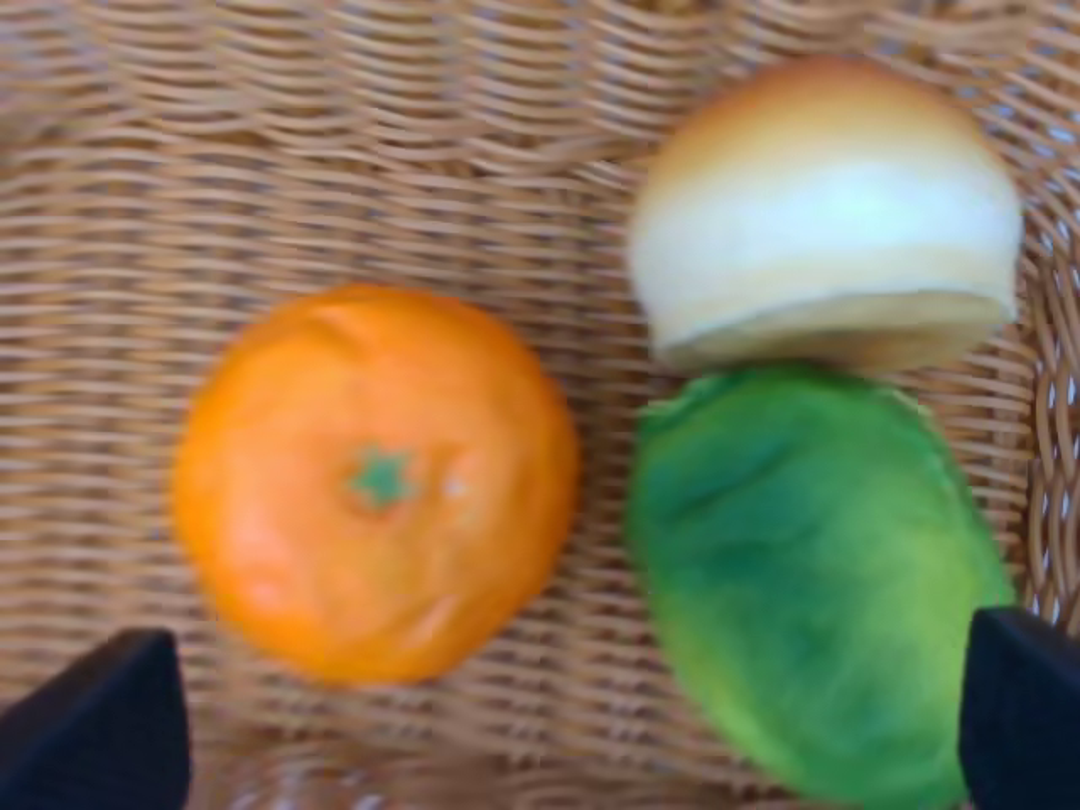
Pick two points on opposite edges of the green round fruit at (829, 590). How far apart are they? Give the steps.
True size ≈ 5.7 cm
Opposite edges: (664, 645), (990, 537)
Size in pixels = √((990 - 664)² + (645 - 537)²) = 343 px
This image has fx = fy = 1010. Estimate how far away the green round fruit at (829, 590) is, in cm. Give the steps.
Depth = focal length × true size / size in pixels = 1010 × 5.7 / 343 = 16.8 cm
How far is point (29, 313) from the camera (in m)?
0.222
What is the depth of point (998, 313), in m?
0.166
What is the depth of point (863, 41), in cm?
18.3
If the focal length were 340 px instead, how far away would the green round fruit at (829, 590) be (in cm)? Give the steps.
Depth = focal length × true size / size in pixels = 340 × 5.7 / 343 = 5.7 cm
